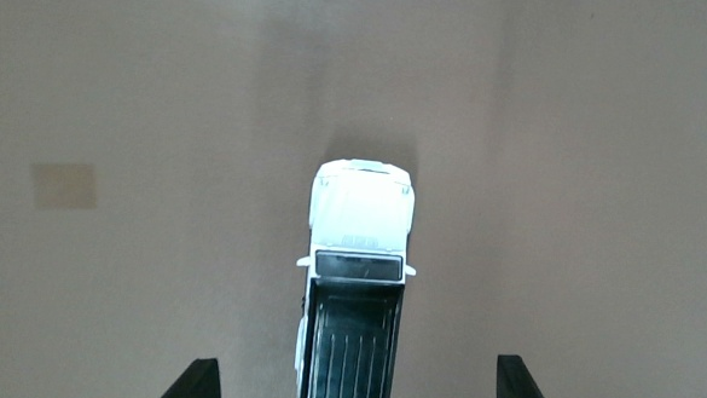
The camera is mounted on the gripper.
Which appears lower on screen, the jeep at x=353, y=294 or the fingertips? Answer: the fingertips
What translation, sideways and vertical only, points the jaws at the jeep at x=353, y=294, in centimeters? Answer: 0.7 centimeters to the left and 0.9 centimeters up
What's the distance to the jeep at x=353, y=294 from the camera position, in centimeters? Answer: 21.7 centimeters
